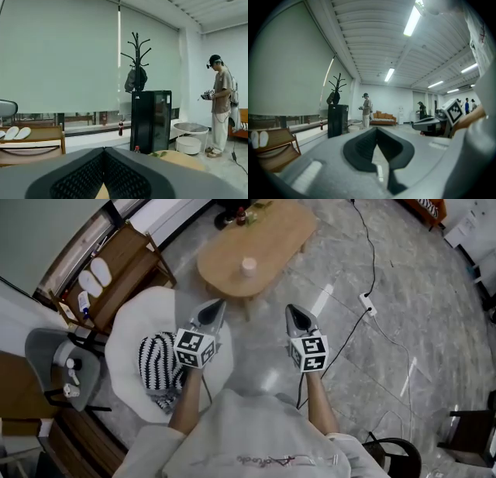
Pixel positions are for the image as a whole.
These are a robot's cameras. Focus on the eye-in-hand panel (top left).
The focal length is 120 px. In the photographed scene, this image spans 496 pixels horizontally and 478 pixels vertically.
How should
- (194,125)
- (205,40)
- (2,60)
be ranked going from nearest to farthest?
(2,60), (194,125), (205,40)

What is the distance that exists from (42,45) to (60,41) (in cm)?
23.4

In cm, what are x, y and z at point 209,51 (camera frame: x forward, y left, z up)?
(297.4, -239.6, 124.6)

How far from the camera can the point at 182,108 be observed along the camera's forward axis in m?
2.792

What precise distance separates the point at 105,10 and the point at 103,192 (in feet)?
7.140

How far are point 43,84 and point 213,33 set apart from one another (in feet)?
13.439

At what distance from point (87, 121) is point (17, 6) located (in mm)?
1858

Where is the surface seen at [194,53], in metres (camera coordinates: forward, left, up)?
(2.771, -1.779, 1.093)

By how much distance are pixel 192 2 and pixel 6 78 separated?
345.1cm

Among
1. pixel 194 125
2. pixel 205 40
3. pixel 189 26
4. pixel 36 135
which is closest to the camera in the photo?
pixel 36 135

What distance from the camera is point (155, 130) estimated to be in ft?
4.941

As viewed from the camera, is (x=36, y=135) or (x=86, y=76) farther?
(x=86, y=76)

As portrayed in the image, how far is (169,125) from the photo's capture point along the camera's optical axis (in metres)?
1.673

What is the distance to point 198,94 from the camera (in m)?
2.877

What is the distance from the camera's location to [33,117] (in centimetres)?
130.9

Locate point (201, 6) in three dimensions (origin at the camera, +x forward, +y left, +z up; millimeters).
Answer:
(2064, -1754, 1946)

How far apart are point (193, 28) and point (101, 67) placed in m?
2.693

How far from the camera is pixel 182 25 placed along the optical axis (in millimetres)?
2564

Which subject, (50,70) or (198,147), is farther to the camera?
(198,147)

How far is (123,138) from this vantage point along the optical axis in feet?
5.678

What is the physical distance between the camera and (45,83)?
129.1 cm

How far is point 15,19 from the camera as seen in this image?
3.164 feet
